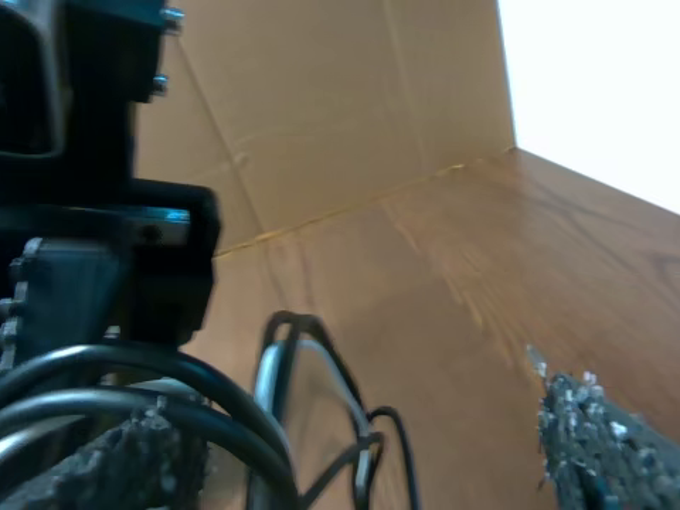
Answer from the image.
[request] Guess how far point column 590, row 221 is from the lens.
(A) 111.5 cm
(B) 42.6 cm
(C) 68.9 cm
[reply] C
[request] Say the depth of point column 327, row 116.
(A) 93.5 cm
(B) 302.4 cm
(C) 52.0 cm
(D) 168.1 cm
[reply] A
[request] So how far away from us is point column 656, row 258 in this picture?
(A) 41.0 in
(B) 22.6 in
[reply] B
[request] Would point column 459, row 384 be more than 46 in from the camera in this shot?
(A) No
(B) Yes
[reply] A
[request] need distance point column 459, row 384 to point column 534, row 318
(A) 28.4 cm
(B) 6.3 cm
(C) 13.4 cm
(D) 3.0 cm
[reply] C
